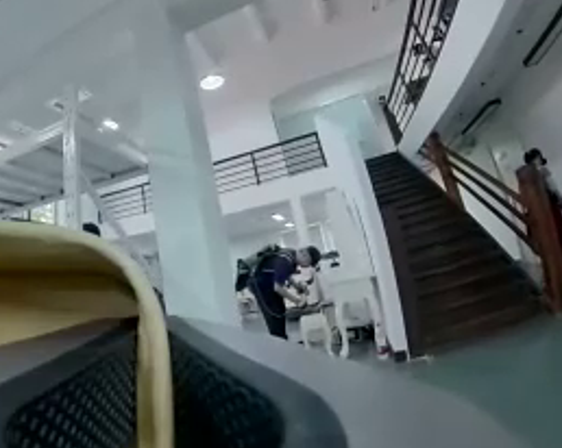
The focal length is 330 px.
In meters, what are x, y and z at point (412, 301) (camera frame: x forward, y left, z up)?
(2.841, -1.091, -0.637)

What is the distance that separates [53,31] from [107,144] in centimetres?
114.9

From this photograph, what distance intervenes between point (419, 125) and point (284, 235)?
377.3cm

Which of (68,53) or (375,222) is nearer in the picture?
(68,53)

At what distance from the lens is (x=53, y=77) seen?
150.7 centimetres

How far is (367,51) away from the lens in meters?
6.650

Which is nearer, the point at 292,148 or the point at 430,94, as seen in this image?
the point at 430,94

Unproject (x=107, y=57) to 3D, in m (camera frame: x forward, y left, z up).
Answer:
(1.566, 0.967, 0.976)

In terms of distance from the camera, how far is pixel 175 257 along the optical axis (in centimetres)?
123.6

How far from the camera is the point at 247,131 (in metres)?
7.137

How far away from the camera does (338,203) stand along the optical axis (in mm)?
4764

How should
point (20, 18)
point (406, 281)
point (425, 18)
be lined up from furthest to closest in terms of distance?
point (425, 18) → point (406, 281) → point (20, 18)

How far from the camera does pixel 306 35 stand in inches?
269.39

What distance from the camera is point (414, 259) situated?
3.783 m

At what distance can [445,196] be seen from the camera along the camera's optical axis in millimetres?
4646

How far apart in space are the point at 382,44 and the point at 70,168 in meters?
7.339

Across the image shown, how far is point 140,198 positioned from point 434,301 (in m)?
5.726

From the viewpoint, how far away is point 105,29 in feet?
4.753

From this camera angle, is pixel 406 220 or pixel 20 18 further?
pixel 406 220

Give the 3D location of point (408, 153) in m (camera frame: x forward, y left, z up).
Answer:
(5.723, -2.197, 1.129)

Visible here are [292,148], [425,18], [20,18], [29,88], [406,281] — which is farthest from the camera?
[292,148]

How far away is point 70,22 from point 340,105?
6593 millimetres

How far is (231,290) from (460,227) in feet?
11.395
